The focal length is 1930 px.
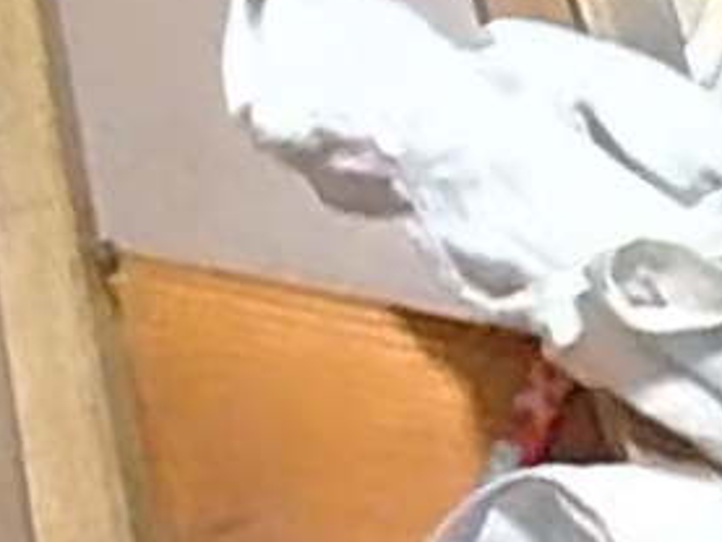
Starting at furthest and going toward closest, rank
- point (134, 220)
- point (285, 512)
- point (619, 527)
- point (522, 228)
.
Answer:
point (134, 220)
point (285, 512)
point (522, 228)
point (619, 527)

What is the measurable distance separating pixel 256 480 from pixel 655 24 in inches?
6.87

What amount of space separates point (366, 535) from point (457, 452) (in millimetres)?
35

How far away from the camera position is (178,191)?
4.212 ft

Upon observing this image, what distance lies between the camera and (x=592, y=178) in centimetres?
50.8

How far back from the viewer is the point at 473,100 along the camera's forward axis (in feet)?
1.738

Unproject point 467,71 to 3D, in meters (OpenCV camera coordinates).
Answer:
(0.030, -0.056, 0.539)

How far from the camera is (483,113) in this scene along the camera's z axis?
1.727 ft

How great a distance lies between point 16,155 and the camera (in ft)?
1.823

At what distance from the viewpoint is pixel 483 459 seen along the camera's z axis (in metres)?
0.554

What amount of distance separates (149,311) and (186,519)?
0.063 metres

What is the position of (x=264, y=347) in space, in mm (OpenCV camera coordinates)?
(-28, 22, 572)

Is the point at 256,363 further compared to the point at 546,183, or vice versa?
the point at 256,363

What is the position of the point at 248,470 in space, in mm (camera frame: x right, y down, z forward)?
(-32, 57, 562)

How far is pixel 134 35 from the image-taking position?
1.309m

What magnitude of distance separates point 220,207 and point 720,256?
829 millimetres

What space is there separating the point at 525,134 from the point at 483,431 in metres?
0.090

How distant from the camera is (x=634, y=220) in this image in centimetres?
49.9

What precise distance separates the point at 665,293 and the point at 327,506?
5.40 inches

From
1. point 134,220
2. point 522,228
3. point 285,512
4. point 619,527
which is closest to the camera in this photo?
point 619,527

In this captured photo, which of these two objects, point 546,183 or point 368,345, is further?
point 368,345

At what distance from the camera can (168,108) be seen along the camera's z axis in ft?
4.231
